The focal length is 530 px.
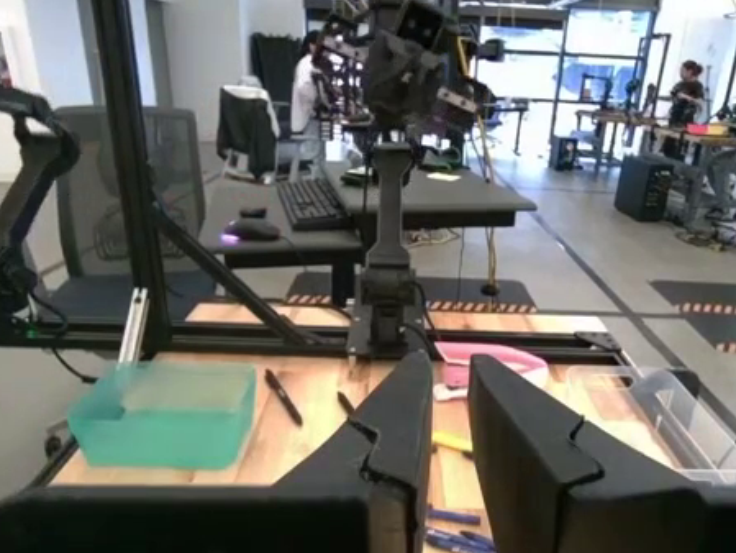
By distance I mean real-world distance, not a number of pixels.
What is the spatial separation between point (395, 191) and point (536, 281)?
8.836ft

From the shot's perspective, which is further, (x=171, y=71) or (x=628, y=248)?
(x=171, y=71)

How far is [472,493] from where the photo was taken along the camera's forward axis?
57.1 centimetres

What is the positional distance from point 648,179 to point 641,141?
0.62 meters

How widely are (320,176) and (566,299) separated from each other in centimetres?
200.4

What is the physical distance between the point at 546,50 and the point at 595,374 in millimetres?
5340

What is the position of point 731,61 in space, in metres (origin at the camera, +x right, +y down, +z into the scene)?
(3.100, -1.829, 4.305)

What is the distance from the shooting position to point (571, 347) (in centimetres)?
86.2

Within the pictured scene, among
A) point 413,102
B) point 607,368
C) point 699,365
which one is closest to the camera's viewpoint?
point 413,102

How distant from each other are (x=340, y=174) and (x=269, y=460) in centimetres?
102.8

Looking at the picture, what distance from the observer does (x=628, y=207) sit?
15.600 feet

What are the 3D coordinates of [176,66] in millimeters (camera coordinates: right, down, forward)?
(-1831, -2016, 5237)

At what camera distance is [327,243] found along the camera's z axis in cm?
117.3

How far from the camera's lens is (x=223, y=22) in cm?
504.8

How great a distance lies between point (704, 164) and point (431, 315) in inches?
170.82

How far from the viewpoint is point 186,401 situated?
27.51 inches

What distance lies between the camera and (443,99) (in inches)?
21.49

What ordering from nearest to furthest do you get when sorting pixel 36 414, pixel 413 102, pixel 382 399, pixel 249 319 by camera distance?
pixel 382 399 → pixel 413 102 → pixel 249 319 → pixel 36 414

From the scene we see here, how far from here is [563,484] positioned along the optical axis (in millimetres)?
59

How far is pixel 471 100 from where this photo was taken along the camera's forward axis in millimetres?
559

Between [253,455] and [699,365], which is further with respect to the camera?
[699,365]

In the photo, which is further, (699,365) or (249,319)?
(699,365)

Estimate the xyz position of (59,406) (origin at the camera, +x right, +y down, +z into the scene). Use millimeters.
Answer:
(-1218, 515, 2171)
